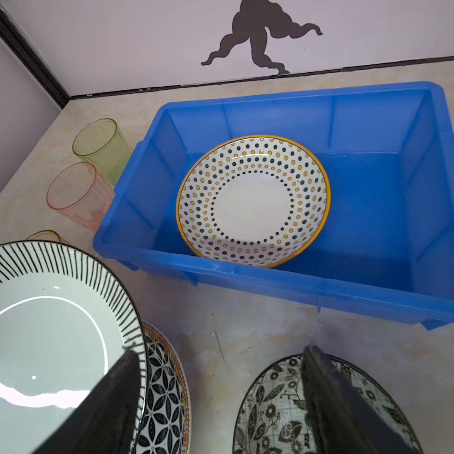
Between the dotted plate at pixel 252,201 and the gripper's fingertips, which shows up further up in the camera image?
The dotted plate at pixel 252,201

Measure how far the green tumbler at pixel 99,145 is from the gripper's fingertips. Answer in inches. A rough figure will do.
About 17 in

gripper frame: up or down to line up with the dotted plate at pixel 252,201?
Down

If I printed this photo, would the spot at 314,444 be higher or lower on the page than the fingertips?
Lower

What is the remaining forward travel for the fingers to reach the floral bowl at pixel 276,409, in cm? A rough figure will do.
About 6 cm

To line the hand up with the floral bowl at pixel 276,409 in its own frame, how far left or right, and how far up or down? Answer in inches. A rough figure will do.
2 in to the right and 6 in down

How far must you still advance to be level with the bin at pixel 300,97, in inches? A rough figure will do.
About 12 in

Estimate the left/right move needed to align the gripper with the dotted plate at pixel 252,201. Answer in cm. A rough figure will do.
5 cm to the right

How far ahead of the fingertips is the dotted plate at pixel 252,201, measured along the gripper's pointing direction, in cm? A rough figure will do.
About 28 cm

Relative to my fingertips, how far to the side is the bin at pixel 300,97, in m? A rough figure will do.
0.11 m to the right

